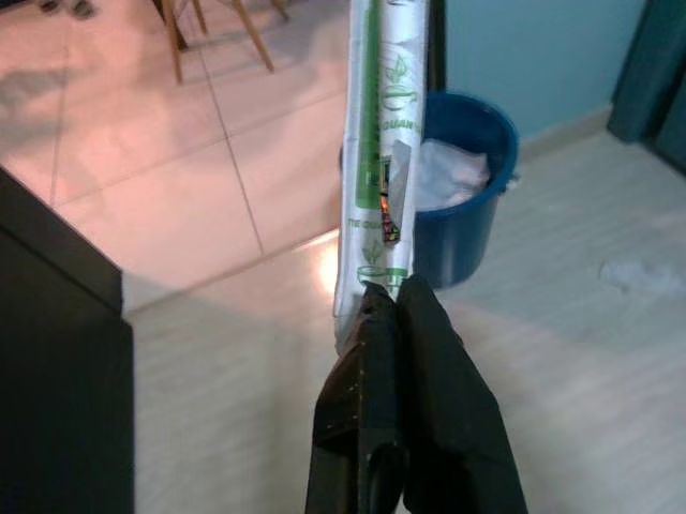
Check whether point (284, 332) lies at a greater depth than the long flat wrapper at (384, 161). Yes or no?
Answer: Yes
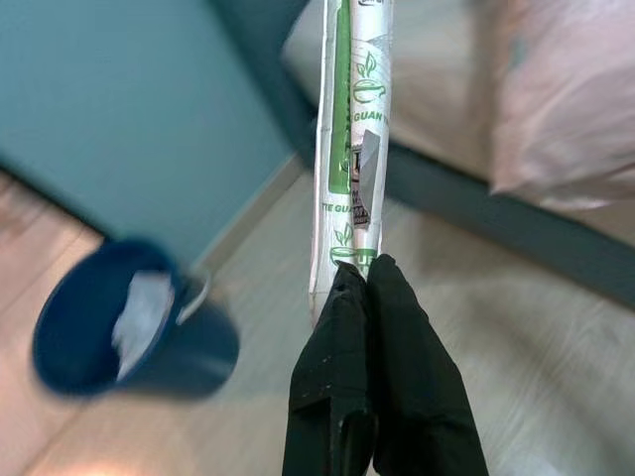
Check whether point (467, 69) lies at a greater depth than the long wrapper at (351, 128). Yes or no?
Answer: Yes
